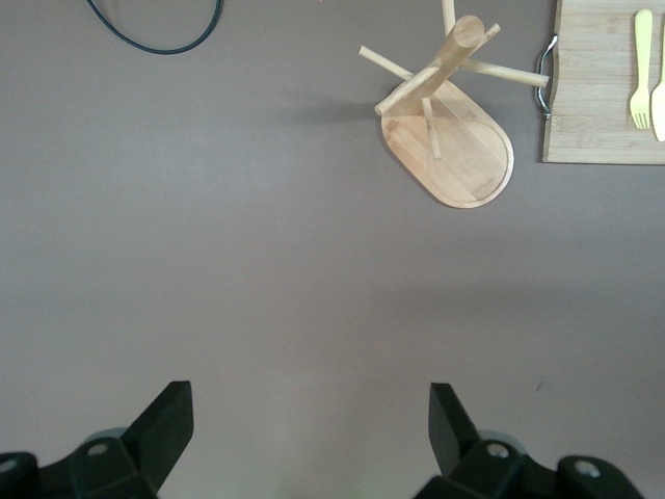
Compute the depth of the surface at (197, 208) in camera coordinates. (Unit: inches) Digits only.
24.6
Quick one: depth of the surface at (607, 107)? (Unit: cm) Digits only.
57.5
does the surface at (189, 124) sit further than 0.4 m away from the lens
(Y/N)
Y.
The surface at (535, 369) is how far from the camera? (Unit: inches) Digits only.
25.7
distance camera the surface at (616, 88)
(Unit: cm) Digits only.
57.1
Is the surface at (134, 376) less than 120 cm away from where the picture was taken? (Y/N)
Y.
